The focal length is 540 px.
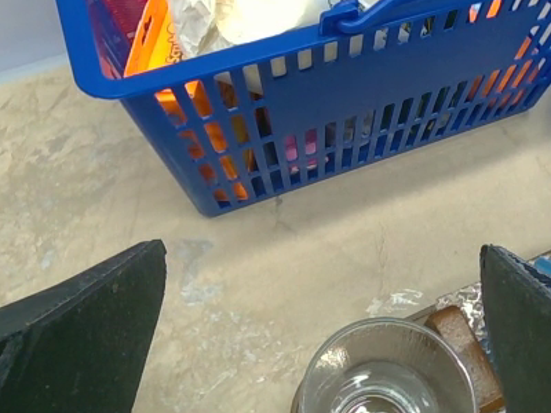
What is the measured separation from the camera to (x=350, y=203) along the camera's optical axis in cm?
45.3

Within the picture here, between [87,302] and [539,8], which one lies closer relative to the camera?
[87,302]

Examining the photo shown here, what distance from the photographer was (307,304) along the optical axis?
41.4cm

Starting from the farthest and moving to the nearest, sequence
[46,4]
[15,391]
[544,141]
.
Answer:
[46,4] → [544,141] → [15,391]

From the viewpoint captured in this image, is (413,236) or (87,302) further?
(413,236)

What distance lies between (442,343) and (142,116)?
0.661ft

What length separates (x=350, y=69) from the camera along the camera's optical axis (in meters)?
0.33

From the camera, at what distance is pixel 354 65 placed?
12.83 inches

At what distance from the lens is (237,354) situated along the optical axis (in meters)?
0.40

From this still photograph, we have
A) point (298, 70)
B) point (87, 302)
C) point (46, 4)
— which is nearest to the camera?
point (87, 302)

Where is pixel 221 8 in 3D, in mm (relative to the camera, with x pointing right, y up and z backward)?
(-30, 108, -293)

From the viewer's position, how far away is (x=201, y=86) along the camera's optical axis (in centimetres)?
30.8

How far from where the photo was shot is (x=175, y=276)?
1.430 feet

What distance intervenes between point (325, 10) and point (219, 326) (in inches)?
9.55

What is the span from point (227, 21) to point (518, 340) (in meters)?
0.23

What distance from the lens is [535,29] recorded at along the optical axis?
0.37 metres

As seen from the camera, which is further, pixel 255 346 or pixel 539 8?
pixel 255 346

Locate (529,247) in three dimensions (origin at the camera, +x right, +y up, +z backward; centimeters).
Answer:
(20.8, -3.4, -41.9)

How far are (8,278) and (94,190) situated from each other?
0.302 ft

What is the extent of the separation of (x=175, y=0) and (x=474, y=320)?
0.26 metres

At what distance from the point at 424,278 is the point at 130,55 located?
10.49 inches

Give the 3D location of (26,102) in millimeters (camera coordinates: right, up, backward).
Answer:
(-233, 100, -536)

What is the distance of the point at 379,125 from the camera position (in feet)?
1.33
